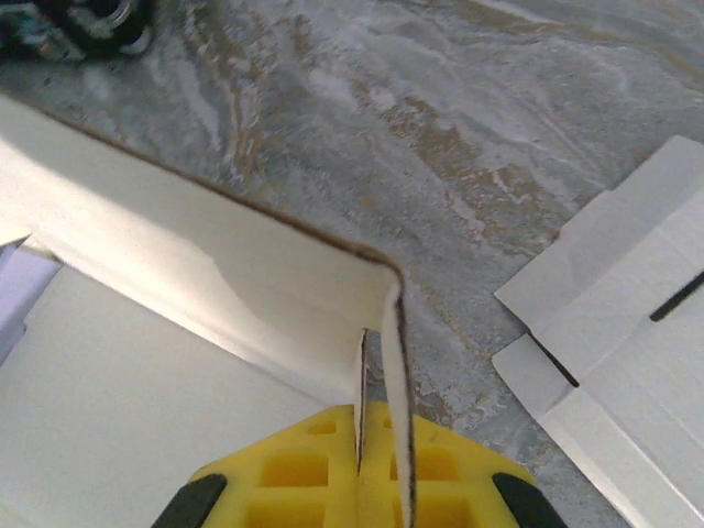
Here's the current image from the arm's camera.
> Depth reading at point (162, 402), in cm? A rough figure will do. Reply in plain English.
Estimated at 22 centimetres.
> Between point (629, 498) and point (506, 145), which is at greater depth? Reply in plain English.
Point (506, 145) lies farther out.
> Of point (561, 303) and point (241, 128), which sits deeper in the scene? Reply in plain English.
Point (241, 128), by depth.
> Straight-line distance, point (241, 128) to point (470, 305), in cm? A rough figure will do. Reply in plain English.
Best guess: 17 centimetres.
